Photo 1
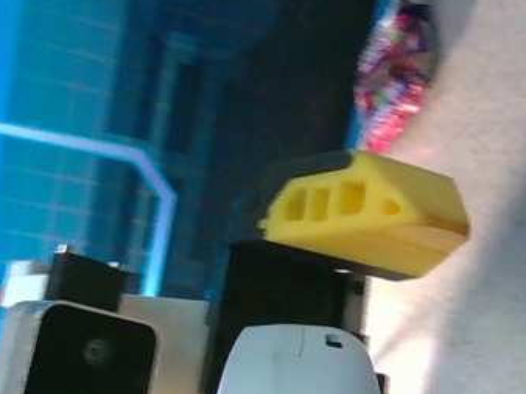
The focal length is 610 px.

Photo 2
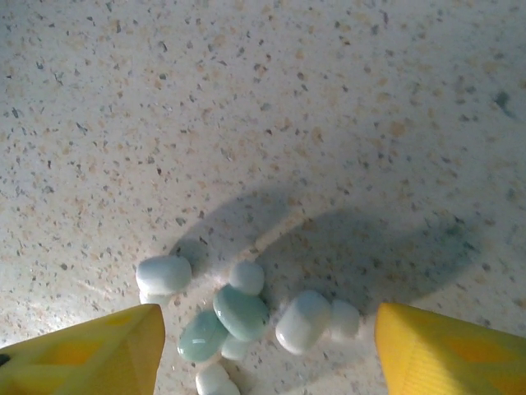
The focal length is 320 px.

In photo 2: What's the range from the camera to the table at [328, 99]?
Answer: 101 millimetres
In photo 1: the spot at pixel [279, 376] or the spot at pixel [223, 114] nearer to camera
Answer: the spot at pixel [279, 376]
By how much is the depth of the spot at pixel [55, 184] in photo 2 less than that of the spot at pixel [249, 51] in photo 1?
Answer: 626 millimetres
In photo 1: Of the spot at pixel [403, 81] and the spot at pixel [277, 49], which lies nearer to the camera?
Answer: the spot at pixel [403, 81]
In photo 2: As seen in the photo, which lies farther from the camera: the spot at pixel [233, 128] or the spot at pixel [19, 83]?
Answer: the spot at pixel [19, 83]
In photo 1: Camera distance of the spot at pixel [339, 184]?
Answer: 172 millimetres
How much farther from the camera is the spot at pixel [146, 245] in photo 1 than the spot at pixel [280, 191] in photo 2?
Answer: 657 millimetres
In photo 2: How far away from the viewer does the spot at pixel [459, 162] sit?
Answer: 92 millimetres
